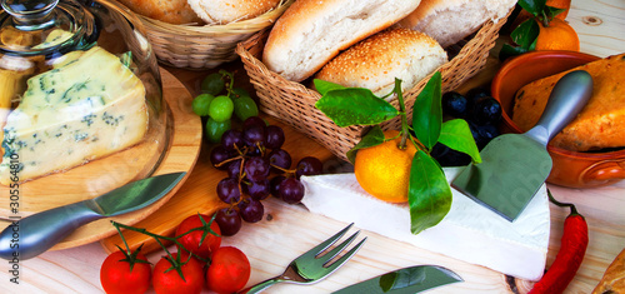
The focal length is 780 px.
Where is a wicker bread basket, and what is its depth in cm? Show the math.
Location: (304, 98)
Opposite edges: (261, 105), (484, 65)
Span in pixels = √((484 − 261)² + (105 − 65)²) = 227 px
Physical span ≈ 19.7 cm
Distance from the camera = focal length × physical span / span in pixels = 780 × 19.7 / 227 = 67.7 cm
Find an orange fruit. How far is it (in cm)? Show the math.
Location: (385, 169)
Opposite edges: (380, 199), (391, 130)
Span in pixels = √((391 − 380)² + (199 − 130)²) = 70 px
Physical span ≈ 5.2 cm
Distance from the camera = focal length × physical span / span in pixels = 780 × 5.2 / 70 = 57.9 cm
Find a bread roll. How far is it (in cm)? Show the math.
Location: (385, 61)
Opposite edges: (315, 76), (444, 50)
Span in pixels = √((444 − 315)² + (76 − 50)²) = 132 px
Physical span ≈ 11.0 cm
Distance from the camera = focal length × physical span / span in pixels = 780 × 11.0 / 132 = 65.0 cm
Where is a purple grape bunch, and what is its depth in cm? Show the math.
Location: (256, 173)
Opposite edges: (221, 233), (281, 129)
Span in pixels = √((281 − 221)² + (233 − 129)²) = 120 px
Physical span ≈ 9.8 cm
Distance from the camera = focal length × physical span / span in pixels = 780 × 9.8 / 120 = 63.7 cm
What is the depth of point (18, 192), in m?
0.596
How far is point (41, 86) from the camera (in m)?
0.579
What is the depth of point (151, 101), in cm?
63.6
